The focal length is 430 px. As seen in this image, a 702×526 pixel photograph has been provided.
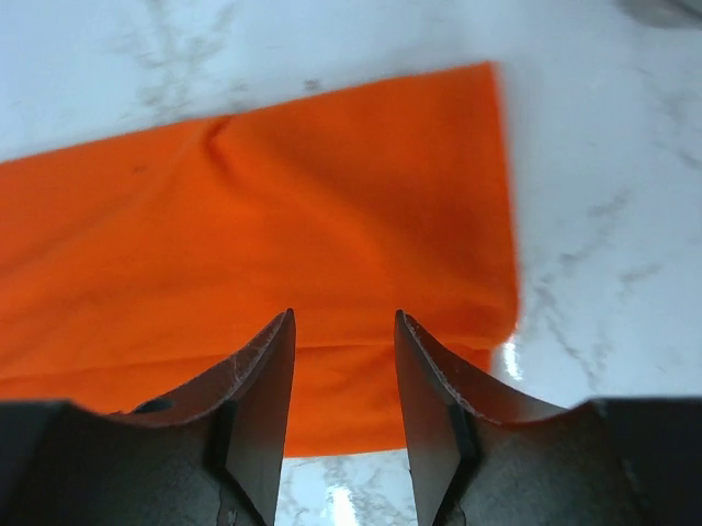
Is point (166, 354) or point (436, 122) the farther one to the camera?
point (166, 354)

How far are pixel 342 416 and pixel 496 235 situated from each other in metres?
0.125

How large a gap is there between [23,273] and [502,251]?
0.900 ft

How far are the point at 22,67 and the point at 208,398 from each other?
26.4 cm

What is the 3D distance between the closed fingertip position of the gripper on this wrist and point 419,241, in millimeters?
73

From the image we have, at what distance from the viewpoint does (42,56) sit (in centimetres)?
23.6

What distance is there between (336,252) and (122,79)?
0.149 meters

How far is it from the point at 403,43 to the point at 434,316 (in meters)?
0.128

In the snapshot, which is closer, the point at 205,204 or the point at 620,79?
the point at 620,79

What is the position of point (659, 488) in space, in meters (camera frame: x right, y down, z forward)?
(0.022, 0.016, 0.030)

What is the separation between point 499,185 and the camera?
195 mm

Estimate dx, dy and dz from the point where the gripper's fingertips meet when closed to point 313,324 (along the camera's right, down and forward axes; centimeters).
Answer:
(-1.7, 1.1, 7.6)

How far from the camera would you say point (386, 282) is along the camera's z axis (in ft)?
0.696

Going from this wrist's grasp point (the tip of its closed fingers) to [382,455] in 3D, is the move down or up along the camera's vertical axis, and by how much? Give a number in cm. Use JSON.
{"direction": "down", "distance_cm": 8.5}

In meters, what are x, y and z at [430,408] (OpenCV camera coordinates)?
(0.016, 0.029, 0.085)

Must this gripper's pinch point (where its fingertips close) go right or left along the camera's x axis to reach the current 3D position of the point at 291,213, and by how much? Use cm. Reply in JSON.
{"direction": "left", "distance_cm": 2.7}

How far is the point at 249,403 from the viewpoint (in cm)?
8.2

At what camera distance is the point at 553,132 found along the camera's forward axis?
18.7 cm

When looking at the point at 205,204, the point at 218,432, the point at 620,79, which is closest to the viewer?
the point at 218,432

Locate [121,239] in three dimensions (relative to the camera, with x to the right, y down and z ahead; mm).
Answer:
(-128, -14, 239)

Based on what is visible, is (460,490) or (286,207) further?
(286,207)

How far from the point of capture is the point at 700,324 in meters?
0.189

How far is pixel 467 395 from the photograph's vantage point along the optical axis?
0.080 m

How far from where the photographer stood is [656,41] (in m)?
0.172

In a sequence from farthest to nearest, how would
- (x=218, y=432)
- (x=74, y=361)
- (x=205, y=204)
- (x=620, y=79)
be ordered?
(x=74, y=361) → (x=205, y=204) → (x=620, y=79) → (x=218, y=432)

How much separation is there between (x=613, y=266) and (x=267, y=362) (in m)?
0.168

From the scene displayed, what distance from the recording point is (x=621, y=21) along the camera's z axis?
17.3 centimetres
